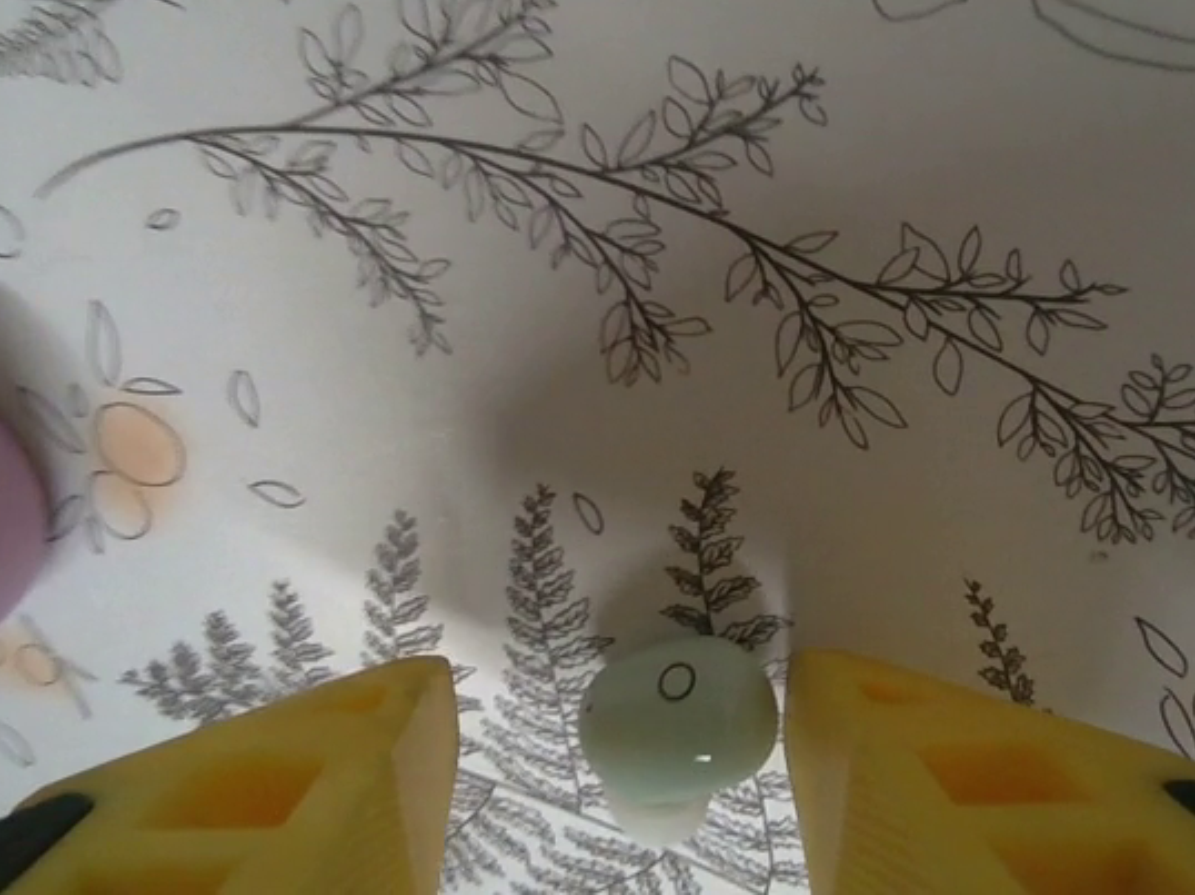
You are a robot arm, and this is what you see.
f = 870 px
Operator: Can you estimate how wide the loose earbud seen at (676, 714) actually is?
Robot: roughly 2.1 cm
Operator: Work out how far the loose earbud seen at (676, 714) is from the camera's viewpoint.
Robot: roughly 8.9 cm
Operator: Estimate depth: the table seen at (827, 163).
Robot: roughly 8.0 cm
